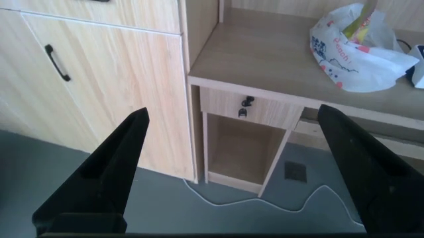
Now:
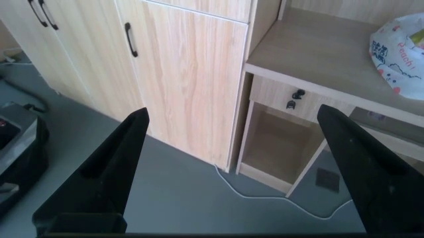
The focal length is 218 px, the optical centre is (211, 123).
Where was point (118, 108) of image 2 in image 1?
[64, 135]
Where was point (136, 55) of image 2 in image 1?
[68, 79]
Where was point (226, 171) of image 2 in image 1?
[195, 182]
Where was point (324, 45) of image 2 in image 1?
[267, 45]
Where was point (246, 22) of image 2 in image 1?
[179, 34]
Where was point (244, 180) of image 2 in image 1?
[214, 188]
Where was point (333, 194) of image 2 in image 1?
[302, 185]
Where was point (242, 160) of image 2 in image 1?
[209, 170]
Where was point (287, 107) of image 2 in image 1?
[239, 115]
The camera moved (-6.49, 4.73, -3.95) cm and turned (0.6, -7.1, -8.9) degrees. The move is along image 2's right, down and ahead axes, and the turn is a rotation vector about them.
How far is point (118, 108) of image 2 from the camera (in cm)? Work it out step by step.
In image 1: (64, 135)
Lens distortion: small
Without the rotation = (64, 135) rotated by (-0.6, 7.1, 8.9) degrees = (100, 117)
Parallax in x = 100 - 118 = -18 px
Pixels from centre = 100 - 211 = -111 px
Depth = (focal length * move right - pixels from centre * move ahead) / parallax = (218 * (-6.49) - (-111) * (-3.95)) / (-18) = (-1414.82 - 438.45) / (-18) = -1853.27 / (-18) = 103.0 cm
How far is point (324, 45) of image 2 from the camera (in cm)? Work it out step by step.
In image 1: (267, 45)
Lens distortion: small
Without the rotation = (267, 45) rotated by (-0.6, 7.1, 8.9) degrees = (308, 56)
Parallax in x = 308 - 324 = -16 px
Pixels from centre = 308 - 211 = 97 px
Depth = (focal length * move right - pixels from centre * move ahead) / parallax = (218 * (-6.49) - 97 * (-3.95)) / (-16) = (-1414.82 - (-383.15)) / (-16) = -1031.67 / (-16) = 64.5 cm
